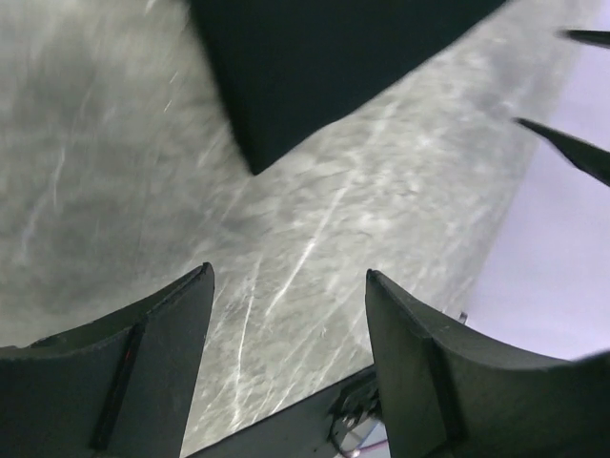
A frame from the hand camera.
(1) From this vantage point, how far off is point (398, 350)?
A) 9.7 cm
B) 19.0 cm
C) 37.2 cm
D) 5.0 cm
Solution: A
(2) closer to camera: point (247, 149) or point (573, 308)?
A) point (573, 308)
B) point (247, 149)
Solution: B
(3) Could you estimate how far point (567, 176) is from the camera?
A) 56.2 cm
B) 32.6 cm
Solution: A
